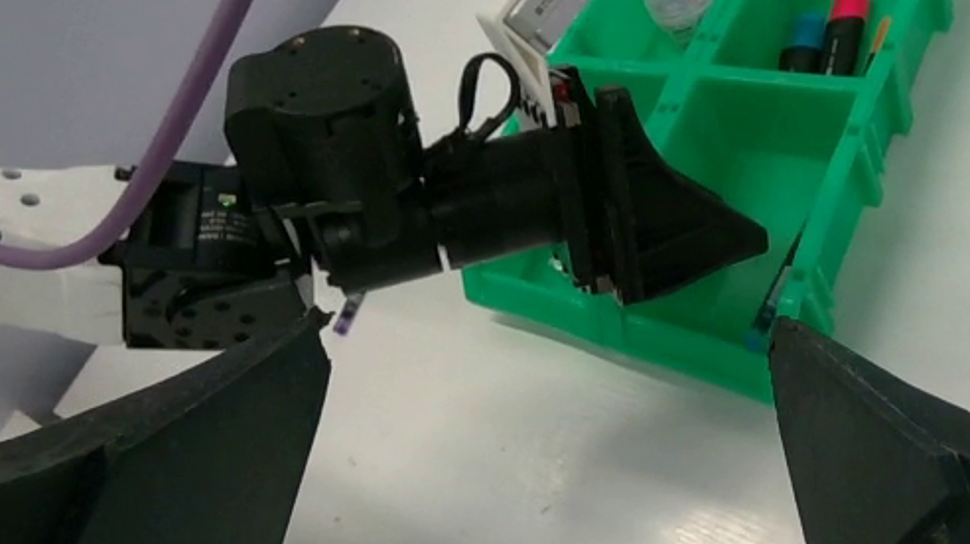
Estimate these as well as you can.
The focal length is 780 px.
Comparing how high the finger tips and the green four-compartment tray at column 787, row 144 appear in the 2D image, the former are lower.
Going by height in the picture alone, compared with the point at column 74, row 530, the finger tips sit higher.
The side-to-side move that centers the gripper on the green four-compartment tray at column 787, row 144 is 141 mm to the right.
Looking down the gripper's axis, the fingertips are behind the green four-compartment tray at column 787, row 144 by 288 mm.
